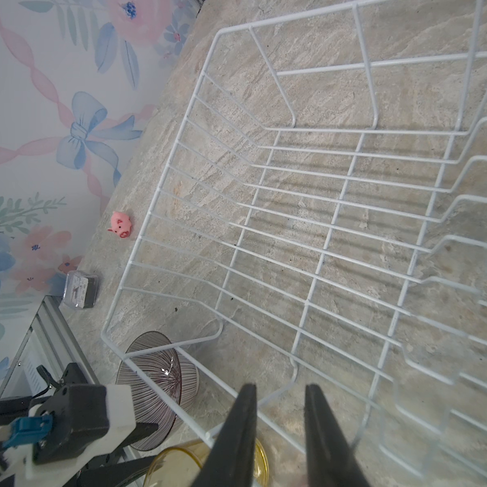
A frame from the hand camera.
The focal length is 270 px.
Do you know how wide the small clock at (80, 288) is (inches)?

2.5

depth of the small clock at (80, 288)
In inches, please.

19.3

